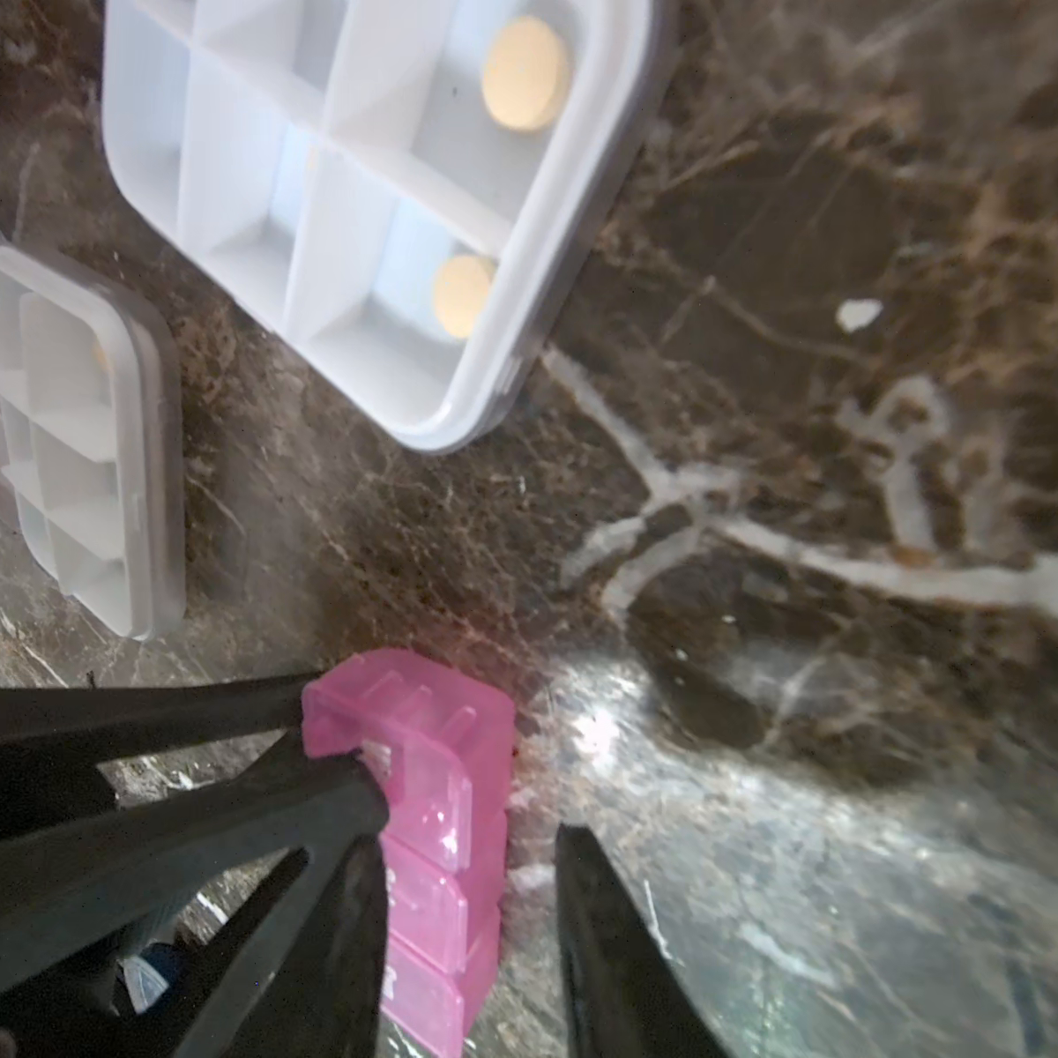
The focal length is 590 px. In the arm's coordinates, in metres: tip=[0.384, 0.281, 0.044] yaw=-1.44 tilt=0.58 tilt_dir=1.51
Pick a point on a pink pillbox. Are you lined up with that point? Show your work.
Pink pillbox: at (432, 778)
Where the gripper would land: (557, 748)
Error right in the picture ~ -0.015 m
Error up in the picture ~ 0.002 m
Picture right, in the arm's axes = (cos(yaw), sin(yaw)) = (cos(-1.44), sin(-1.44)) = (0.130, -0.991)
Picture up, in the arm's axes = (-sin(yaw), cos(yaw)) = (0.991, 0.130)
Move = error right * picture right + error up * picture up = -0.015 * (0.130, -0.991) + 0.002 * (0.991, 0.130) = (0.000, 0.015) m
Goal = tip + move = (0.384, 0.281) + (0.000, 0.015) = (0.384, 0.296) m
Length of the move = sqrt(0.000**2 + 0.015**2) = 0.015 m
Lined up (within 0.02 m)? 0.015 < 0.02, so yes
